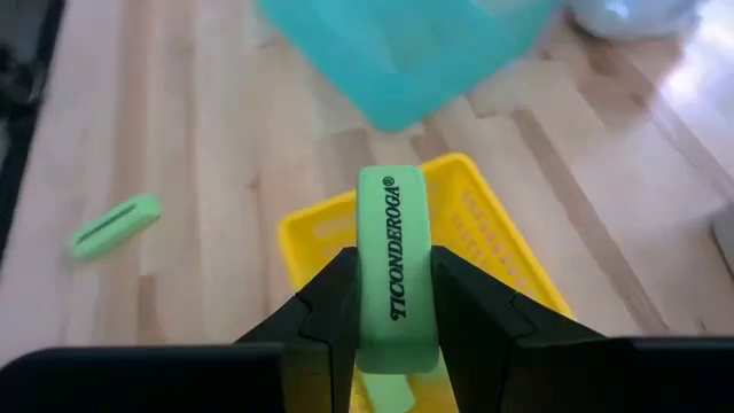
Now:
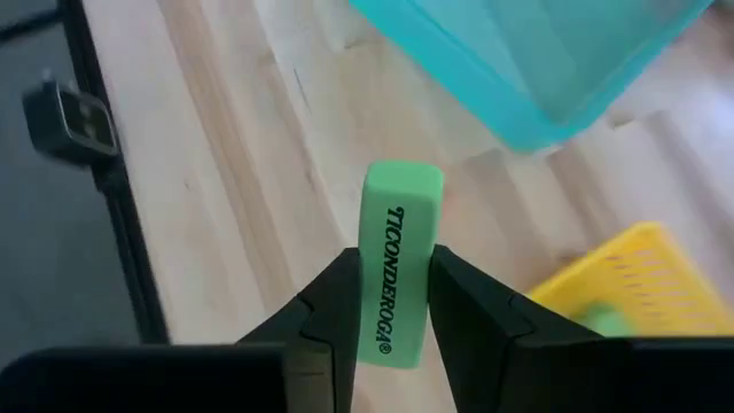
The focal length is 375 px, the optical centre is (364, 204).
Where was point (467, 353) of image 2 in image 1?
on the gripper
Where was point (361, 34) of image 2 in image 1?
[271, 40]
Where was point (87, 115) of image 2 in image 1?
[19, 62]
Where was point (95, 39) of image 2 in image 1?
[63, 33]
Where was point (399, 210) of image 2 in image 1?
moved
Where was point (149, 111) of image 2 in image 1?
[79, 82]
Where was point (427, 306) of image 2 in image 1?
on the gripper
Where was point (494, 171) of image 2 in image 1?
[357, 144]
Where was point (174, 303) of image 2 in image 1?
[24, 230]
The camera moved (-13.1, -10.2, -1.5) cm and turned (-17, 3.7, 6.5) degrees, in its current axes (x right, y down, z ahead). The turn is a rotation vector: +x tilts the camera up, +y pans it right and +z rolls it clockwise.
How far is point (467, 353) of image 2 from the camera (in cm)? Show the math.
Same point in image 1: it moves with the camera, so can't triangulate
Estimated depth ≈ 7.6 cm
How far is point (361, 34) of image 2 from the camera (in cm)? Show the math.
Same point in image 1: (271, 40)
Lens distortion: small
Without the rotation = (271, 40) rotated by (17, -3.7, -6.5) degrees = (193, -106)
Disparity in x = 193 − 361 = -168 px
Pixels from centre = 193 − 364 = -171 px
Depth = (focal length × move right − pixels from centre × move ahead) / disparity = (375 × (-13.1) − (-171) × (-1.5)) / (-168) = (-4912.5 − 256.5) / (-168) = -5169 / (-168) = 30.8 cm
